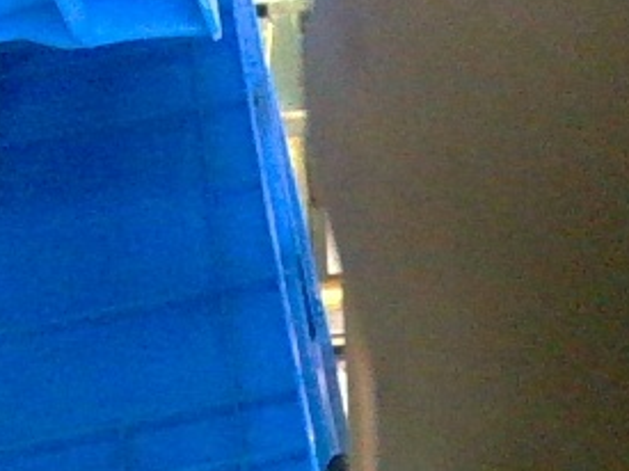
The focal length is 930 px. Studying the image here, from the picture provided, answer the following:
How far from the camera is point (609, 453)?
0.164 ft

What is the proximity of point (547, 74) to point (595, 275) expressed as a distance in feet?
0.035

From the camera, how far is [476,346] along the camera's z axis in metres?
0.053

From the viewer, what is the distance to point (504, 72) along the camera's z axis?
49 mm

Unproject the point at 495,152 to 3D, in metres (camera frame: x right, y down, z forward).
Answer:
(0.010, -0.005, 0.050)

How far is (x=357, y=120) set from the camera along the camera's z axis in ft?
0.183

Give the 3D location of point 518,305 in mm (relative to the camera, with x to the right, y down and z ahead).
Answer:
(11, 4, 51)

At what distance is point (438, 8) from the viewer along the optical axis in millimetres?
51

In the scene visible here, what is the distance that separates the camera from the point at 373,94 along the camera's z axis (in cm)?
5.5

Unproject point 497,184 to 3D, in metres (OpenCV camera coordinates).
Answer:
(0.010, -0.003, 0.050)

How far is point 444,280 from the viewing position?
53 millimetres

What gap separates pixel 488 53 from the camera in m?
0.050

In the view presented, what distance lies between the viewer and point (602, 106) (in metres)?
0.047
